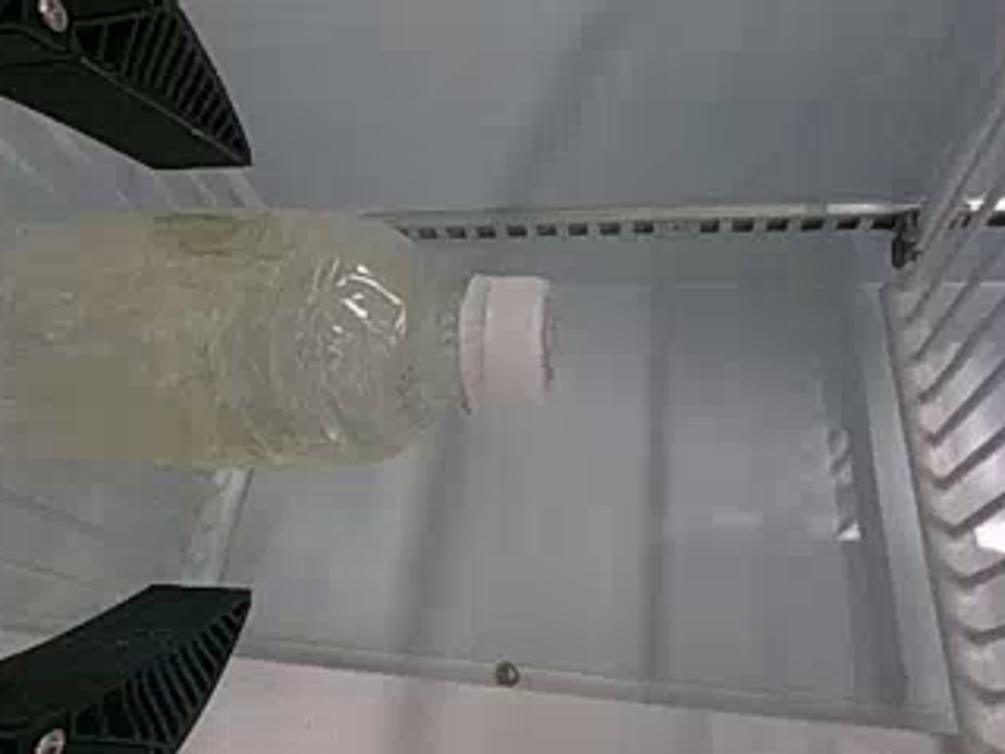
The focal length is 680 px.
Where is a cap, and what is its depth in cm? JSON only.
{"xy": [504, 306], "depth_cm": 14.2}
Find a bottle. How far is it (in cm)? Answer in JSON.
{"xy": [230, 337], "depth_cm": 13.6}
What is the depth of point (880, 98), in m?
0.231
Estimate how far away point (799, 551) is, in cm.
26.7
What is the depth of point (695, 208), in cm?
28.6
